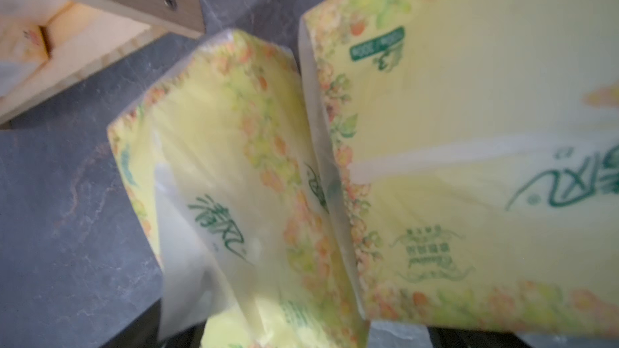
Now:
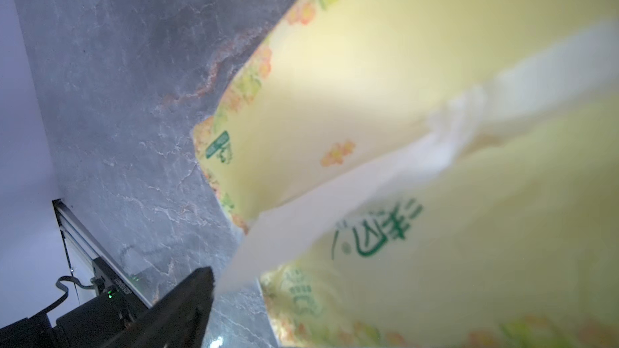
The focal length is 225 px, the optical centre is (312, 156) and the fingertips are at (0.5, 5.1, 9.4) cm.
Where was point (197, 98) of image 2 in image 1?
[73, 213]
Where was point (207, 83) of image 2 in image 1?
[74, 201]
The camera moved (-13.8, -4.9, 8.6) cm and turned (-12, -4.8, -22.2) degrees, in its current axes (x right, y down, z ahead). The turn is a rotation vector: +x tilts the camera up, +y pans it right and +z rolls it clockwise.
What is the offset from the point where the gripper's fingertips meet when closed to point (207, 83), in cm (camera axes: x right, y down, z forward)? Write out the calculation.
Match in image 1: (74, 201)
Lens distortion: small
Without the rotation = (74, 201) rotated by (12, 4.8, 22.2) degrees = (115, 69)
Disparity in x = 115 - 207 = -92 px
Pixels from centre = 115 - 312 = -197 px
Depth = (focal length * move right - pixels from centre * move ahead) / disparity = (225 * (-13.8) - (-197) * 8.6) / (-92) = (-3105 - (-1694.2)) / (-92) = -1410.8 / (-92) = 15.3 cm
Right of the camera ≈ -7.2 cm
Down from the camera ≈ -4.7 cm
Offset = (right, down, depth) - fingertips = (-7.2, -4.7, 15.3) - (0.5, 5.1, 9.4) = (-7.7, -9.8, 5.9) cm
If I closed now, would that point be between the fingertips? no
